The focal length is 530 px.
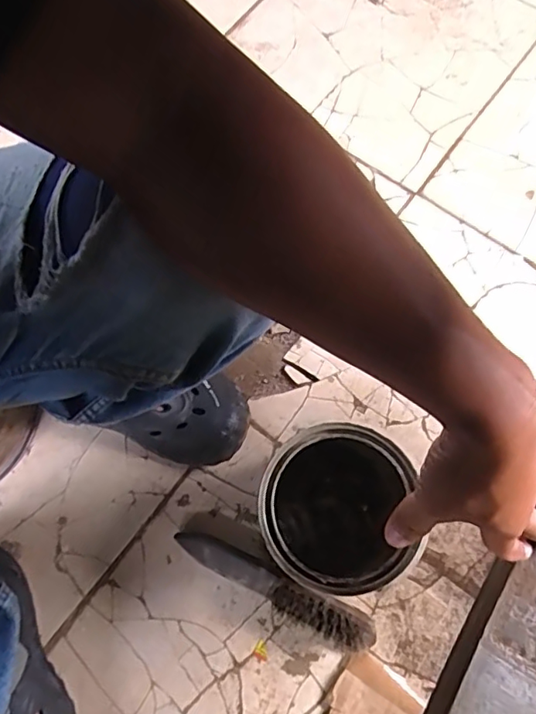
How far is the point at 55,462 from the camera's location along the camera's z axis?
0.639 metres

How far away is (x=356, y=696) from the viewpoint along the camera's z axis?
1.858 ft

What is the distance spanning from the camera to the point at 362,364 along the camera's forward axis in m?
0.264

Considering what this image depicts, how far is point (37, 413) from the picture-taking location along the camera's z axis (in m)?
0.654

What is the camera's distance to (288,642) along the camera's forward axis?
589mm

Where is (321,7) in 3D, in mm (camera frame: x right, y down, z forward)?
(83, -542, 823)

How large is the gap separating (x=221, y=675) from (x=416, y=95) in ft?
2.682

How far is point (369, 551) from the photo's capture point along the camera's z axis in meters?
0.580

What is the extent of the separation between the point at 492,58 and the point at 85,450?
816mm

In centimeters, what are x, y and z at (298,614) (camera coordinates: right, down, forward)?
(3.2, 27.1, 56.2)

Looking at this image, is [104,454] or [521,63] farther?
[521,63]

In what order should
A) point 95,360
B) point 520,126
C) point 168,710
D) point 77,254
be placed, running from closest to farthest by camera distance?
point 77,254, point 95,360, point 168,710, point 520,126

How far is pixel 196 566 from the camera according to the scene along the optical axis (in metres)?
0.610

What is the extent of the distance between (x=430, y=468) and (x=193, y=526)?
0.395 meters

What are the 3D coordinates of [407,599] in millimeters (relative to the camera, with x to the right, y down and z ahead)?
(158, 273, 602)

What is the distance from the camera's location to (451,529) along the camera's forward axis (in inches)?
24.77

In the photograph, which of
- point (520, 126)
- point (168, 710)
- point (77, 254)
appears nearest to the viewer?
point (77, 254)

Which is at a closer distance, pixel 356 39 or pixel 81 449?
pixel 81 449

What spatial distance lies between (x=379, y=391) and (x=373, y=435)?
0.180 meters

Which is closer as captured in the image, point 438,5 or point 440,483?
point 440,483

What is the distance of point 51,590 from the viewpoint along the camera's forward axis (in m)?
0.602

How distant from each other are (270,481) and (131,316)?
0.868 feet

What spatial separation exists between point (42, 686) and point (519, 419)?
0.548 meters
